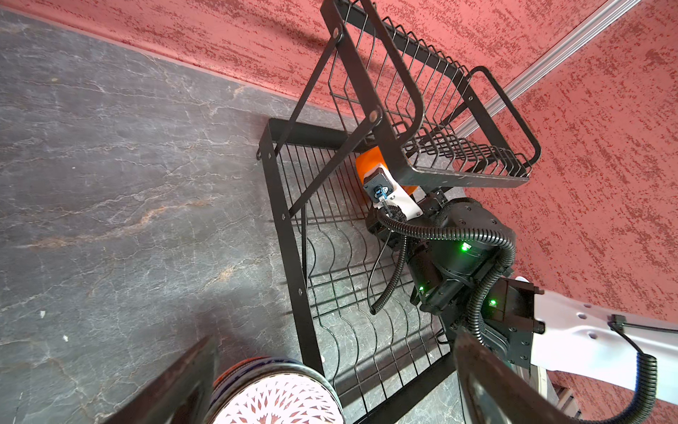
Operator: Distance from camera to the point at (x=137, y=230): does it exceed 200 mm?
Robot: Yep.
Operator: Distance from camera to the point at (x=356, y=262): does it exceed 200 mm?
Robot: Yep.
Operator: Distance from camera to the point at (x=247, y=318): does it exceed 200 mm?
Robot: Yep.
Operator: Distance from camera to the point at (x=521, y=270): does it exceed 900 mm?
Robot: Nope.
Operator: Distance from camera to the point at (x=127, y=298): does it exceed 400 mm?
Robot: Nope.
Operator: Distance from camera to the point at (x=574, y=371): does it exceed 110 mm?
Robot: Yep.
